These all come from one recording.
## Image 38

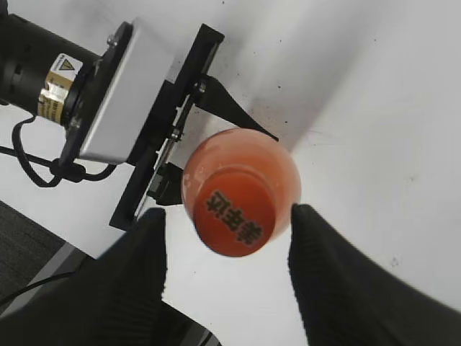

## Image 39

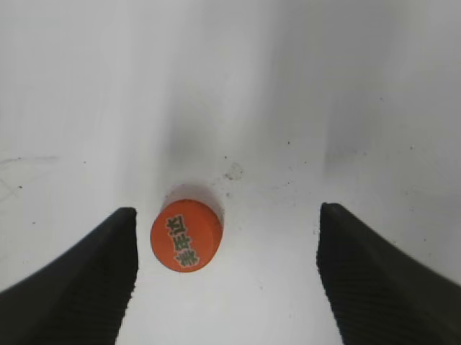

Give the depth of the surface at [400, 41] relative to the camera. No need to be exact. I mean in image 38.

336 millimeters.

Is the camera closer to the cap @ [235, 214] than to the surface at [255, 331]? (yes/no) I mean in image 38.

Yes.

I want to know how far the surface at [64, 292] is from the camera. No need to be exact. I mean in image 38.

73 millimeters.

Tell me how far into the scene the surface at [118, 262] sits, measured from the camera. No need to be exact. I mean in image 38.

84 millimeters.

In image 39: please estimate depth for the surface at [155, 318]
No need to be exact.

166 millimeters.

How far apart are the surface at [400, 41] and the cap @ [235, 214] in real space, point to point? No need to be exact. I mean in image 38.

295 millimeters.

